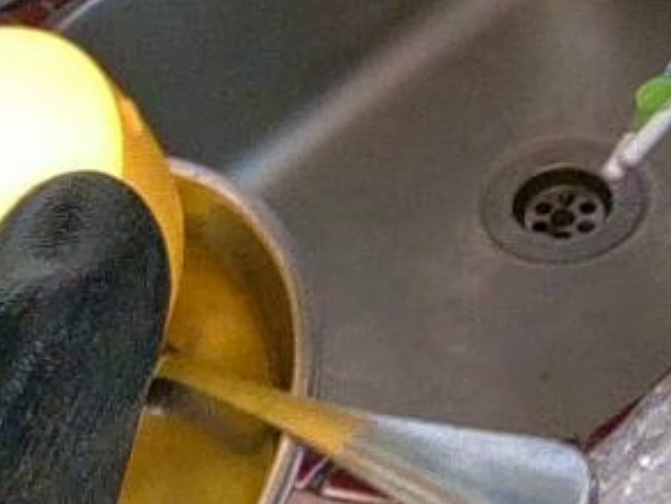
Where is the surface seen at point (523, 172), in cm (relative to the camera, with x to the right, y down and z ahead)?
(10.0, -4.2, 49.2)

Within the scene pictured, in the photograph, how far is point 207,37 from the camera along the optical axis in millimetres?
469

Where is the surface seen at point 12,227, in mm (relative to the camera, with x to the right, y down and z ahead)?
(-31, -2, 92)

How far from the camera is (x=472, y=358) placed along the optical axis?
0.428 meters

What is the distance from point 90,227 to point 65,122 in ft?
0.451

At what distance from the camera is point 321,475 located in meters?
0.218

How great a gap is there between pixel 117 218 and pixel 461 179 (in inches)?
16.29

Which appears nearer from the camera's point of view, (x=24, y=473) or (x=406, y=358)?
(x=24, y=473)

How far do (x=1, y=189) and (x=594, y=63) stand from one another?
0.381 metres

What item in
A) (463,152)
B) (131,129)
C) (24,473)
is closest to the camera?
(24,473)

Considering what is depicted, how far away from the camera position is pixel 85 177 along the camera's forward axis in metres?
0.103

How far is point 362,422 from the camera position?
0.171m

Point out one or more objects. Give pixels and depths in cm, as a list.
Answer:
- metal handle [415,461]: 15.4 cm

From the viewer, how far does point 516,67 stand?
21.22 inches

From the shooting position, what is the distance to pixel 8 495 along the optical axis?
0.223ft

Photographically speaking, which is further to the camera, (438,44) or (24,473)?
(438,44)

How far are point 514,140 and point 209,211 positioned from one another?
11.55 inches

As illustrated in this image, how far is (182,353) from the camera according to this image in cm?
24.0
